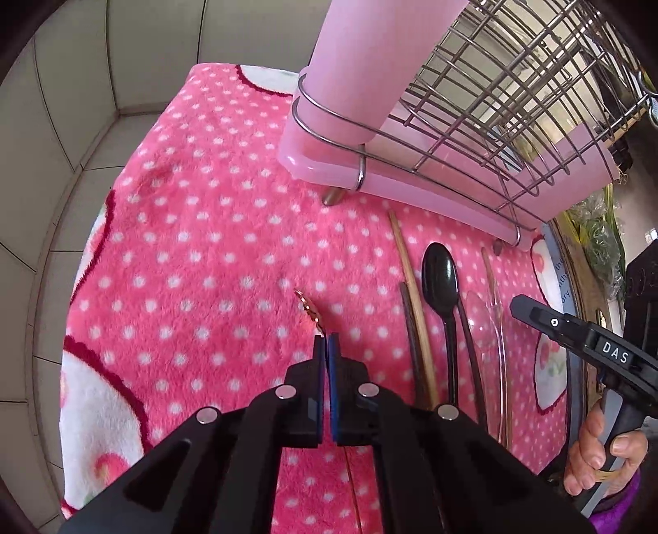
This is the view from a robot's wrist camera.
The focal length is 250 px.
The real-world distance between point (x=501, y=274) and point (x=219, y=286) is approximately 25.5 centimeters.
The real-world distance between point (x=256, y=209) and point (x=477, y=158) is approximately 22.4 centimeters.
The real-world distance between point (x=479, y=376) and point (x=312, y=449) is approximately 13.7 centimeters.
